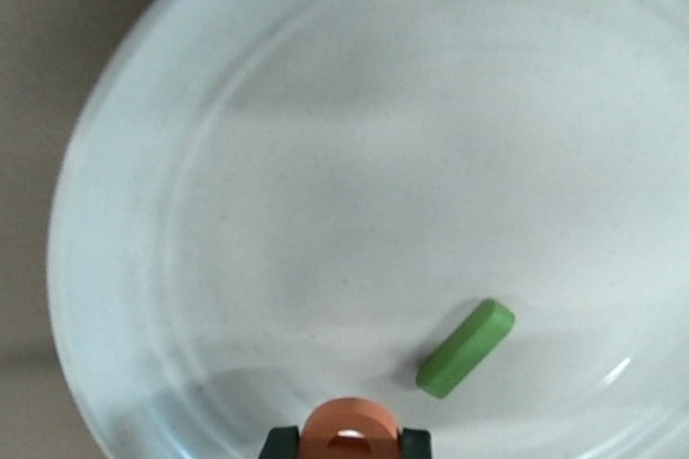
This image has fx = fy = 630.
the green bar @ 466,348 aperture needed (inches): 0.4
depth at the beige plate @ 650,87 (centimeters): 15.1
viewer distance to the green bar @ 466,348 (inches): 6.8
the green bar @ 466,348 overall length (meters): 0.032
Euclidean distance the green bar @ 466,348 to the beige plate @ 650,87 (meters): 0.081
